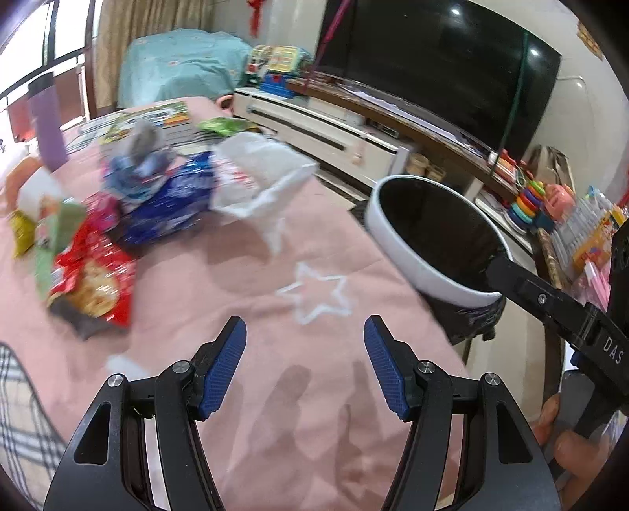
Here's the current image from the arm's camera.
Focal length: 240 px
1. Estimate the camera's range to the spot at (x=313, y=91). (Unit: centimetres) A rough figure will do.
102 centimetres
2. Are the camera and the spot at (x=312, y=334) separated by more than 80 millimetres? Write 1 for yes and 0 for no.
1
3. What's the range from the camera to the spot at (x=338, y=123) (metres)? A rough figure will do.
1.03 metres
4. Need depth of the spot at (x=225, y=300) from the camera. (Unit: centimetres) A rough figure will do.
17 centimetres
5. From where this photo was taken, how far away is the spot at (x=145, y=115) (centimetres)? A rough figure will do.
33 centimetres
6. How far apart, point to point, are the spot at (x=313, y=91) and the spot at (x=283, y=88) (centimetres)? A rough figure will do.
28 centimetres
